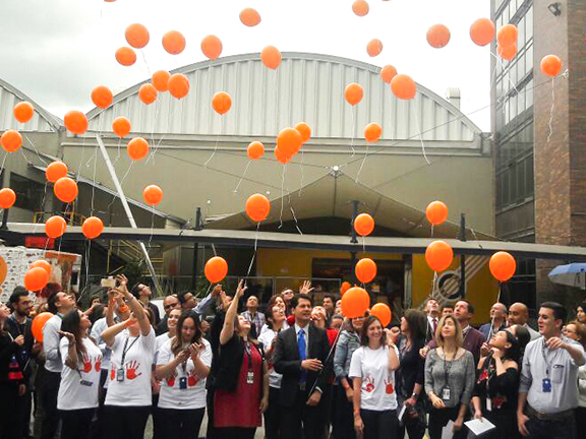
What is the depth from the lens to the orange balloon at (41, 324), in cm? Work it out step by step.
Edges: (47, 311), (36, 342)
Real size across the view ≈ 29.6 cm
Apparent size = √((47 − 36)² + (342 − 311)²) = 33 px
Focal length ≈ 710 px
Distance = focal length × real size ÷ apparent size = 710 × 29.6 ÷ 33 = 636.8 cm
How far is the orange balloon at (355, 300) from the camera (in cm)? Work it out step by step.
Edges: (355, 286), (354, 318)
Real size across the view ≈ 26.4 cm
Apparent size = √((355 − 354)² + (318 − 286)²) = 32 px
Distance = focal length × real size ÷ apparent size = 710 × 26.4 ÷ 32 = 585.8 cm
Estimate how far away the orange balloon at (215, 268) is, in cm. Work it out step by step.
Edges: (215, 256), (215, 283)
Real size across the view ≈ 29.1 cm
Apparent size = 283 − 256 = 27 px
Distance = focal length × real size ÷ apparent size = 710 × 29.1 ÷ 27 = 765.2 cm
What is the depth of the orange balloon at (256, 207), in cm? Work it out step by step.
Edges: (257, 193), (257, 222)
Real size across the view ≈ 34.8 cm
Apparent size = 222 − 193 = 29 px
Distance = focal length × real size ÷ apparent size = 710 × 34.8 ÷ 29 = 852.0 cm
